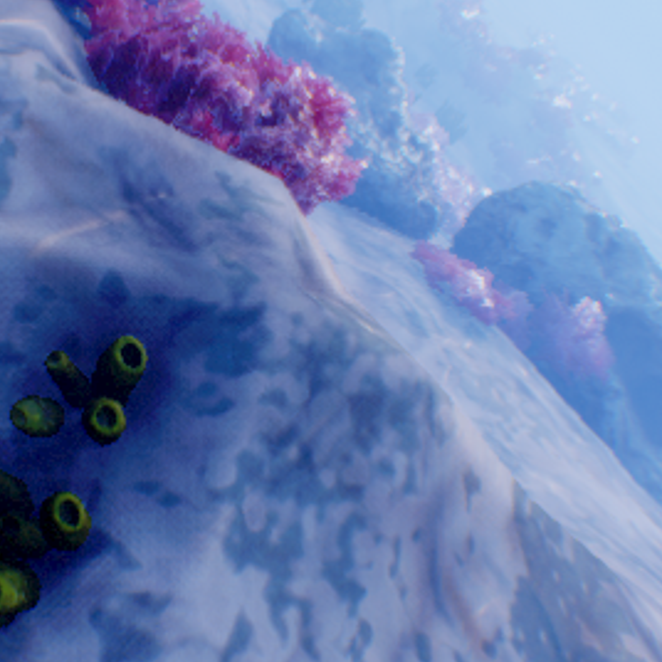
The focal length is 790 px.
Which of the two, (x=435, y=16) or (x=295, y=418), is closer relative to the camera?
(x=295, y=418)

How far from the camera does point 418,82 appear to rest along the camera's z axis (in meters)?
22.7

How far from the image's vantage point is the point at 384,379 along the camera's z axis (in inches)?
140

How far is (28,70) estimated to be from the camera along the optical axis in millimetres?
3173

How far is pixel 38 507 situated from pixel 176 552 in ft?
1.76

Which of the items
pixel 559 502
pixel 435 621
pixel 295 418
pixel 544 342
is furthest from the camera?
pixel 544 342

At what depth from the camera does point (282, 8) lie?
1753 cm

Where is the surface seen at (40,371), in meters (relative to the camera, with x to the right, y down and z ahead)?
(-1.12, 0.16, 2.89)

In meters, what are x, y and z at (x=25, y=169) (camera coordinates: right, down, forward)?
(-1.25, -0.66, 3.03)

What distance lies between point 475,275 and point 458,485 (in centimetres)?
718

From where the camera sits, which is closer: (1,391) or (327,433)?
(1,391)

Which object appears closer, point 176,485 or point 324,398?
point 176,485

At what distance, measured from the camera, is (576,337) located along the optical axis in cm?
1247

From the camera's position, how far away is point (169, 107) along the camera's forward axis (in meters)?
3.91

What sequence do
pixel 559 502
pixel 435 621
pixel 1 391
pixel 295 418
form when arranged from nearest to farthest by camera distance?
pixel 1 391 → pixel 295 418 → pixel 435 621 → pixel 559 502

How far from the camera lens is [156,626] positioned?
9.22 feet

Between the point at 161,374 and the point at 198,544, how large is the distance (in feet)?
2.14

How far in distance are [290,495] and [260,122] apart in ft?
6.45

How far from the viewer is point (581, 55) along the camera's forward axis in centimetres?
5170

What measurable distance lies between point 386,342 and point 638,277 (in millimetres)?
11074

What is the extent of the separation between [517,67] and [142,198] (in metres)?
23.9

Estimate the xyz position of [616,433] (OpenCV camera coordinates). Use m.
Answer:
(3.98, 1.45, 12.83)

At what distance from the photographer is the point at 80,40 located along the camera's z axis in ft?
14.1
